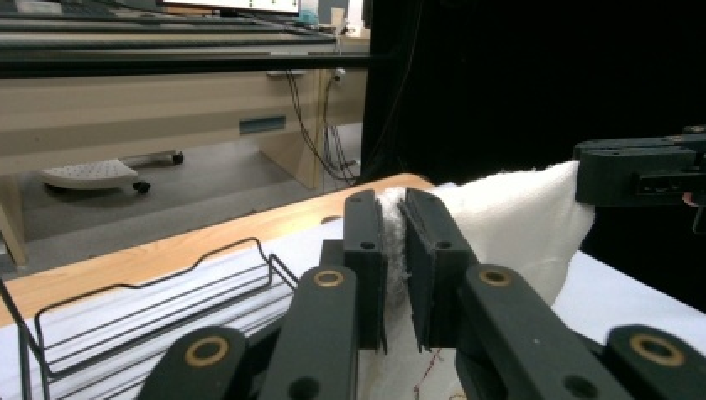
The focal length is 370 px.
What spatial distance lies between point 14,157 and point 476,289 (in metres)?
1.46

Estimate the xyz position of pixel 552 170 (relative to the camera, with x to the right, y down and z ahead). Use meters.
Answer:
(0.091, -0.013, 0.166)

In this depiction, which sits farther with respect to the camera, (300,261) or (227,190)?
(227,190)

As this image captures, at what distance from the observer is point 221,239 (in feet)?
1.64

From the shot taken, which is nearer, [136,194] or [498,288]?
[498,288]

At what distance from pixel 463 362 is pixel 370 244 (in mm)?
31

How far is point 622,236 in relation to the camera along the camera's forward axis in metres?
1.00

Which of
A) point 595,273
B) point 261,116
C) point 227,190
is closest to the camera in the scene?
point 595,273

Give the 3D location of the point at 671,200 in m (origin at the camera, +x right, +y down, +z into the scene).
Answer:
(0.131, 0.000, 0.149)

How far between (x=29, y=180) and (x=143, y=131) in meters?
0.84

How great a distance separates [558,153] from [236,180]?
1443 millimetres

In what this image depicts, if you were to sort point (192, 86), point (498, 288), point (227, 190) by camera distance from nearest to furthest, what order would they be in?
point (498, 288), point (192, 86), point (227, 190)

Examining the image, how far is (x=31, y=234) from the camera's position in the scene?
135.0 cm

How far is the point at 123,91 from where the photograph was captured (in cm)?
118.5

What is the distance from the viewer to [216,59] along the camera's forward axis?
0.99 meters

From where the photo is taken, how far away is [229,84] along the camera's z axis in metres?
1.38

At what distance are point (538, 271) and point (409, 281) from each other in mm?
107

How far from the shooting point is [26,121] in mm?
1069

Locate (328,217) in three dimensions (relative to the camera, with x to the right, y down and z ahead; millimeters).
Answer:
(-38, 28, 576)

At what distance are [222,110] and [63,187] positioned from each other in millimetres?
783

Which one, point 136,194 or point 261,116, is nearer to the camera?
point 261,116

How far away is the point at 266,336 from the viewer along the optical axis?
0.07 meters

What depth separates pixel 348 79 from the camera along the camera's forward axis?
1.67m
